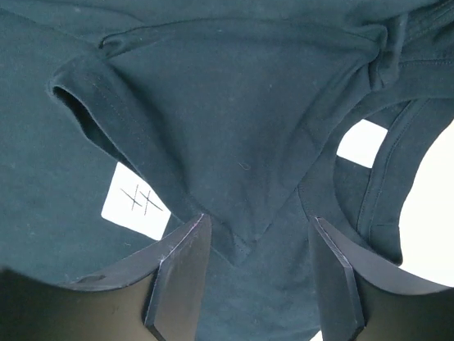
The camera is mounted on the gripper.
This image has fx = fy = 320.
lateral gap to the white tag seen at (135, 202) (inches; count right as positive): -3.7
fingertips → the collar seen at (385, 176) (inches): 5.0
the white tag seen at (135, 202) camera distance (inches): 9.6
